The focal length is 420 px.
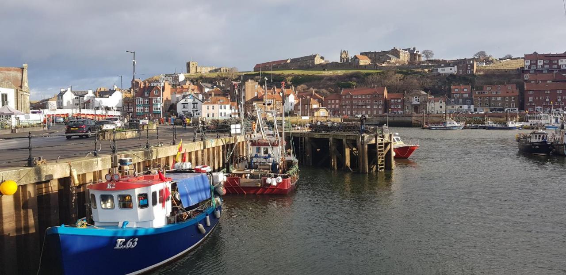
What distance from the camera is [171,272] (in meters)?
14.9

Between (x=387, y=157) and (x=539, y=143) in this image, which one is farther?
(x=539, y=143)

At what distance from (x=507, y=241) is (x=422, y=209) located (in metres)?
5.88

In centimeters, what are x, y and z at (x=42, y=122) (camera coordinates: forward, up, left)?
(6053, 214, 3472)

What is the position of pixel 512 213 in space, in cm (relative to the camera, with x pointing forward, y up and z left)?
(2325, -423, -1272)

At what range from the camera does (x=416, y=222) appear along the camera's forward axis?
71.0 ft

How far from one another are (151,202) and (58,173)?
356cm

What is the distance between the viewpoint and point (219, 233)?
19609 mm

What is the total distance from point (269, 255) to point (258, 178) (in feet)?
34.6

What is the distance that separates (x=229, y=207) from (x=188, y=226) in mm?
8500

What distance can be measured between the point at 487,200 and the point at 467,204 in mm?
1805

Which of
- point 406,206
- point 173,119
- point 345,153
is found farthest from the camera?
point 173,119

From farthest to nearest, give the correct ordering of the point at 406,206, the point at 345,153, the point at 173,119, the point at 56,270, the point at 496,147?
the point at 173,119
the point at 496,147
the point at 345,153
the point at 406,206
the point at 56,270

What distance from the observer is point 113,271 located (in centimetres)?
1303

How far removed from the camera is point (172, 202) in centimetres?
1619

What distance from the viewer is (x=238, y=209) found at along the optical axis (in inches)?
938

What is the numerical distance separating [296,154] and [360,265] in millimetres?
30225

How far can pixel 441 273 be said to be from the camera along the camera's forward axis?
15.5 meters

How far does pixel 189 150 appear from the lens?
91.2ft

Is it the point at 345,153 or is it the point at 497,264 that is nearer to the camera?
the point at 497,264

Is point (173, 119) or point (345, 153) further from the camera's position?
point (173, 119)

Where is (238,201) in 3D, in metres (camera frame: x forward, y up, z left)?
(25.67, -3.91, 2.75)

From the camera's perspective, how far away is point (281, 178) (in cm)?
2688
